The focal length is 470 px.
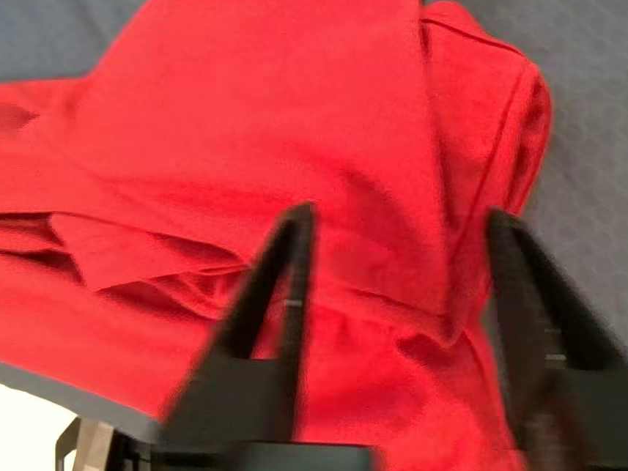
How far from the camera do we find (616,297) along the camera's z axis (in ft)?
0.527

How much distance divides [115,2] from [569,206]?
0.766 feet

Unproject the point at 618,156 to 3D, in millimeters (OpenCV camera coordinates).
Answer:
(108, -28, 157)

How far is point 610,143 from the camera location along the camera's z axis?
15.7 cm

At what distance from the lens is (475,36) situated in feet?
0.552

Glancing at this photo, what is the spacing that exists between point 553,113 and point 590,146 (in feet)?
0.058

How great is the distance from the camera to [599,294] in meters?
0.163

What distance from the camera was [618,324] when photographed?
0.161 meters

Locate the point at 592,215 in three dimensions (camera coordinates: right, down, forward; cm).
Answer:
(10.1, -0.7, 16.2)

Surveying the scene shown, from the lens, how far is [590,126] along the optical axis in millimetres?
160

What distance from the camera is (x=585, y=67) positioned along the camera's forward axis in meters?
0.160

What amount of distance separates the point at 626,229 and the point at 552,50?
0.231 ft

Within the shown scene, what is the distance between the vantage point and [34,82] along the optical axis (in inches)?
10.23

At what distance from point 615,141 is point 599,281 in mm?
51

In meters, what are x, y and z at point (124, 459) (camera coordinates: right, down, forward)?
(-0.299, 0.356, 0.775)

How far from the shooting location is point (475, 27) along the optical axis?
0.171 meters
